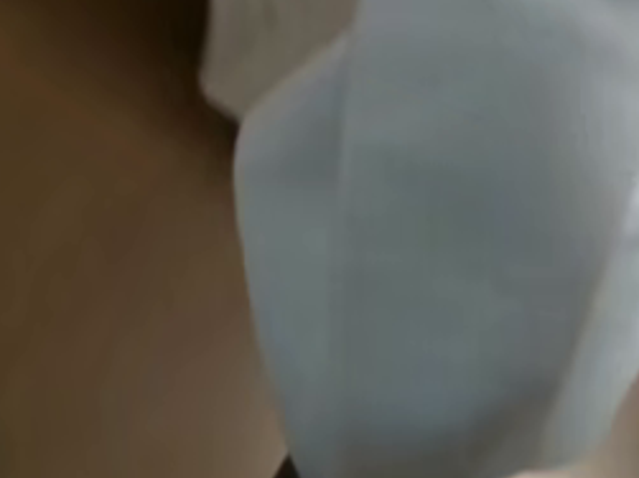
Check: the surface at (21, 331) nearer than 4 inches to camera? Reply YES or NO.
NO

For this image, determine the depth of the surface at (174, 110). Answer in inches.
The surface at (174, 110) sits about 9.9 inches away.

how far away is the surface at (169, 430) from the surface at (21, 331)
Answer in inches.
Just about 2.2 inches.

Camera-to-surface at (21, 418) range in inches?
Somewhere near 10.3 inches.

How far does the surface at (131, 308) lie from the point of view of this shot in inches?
About 10.1 inches from the camera.

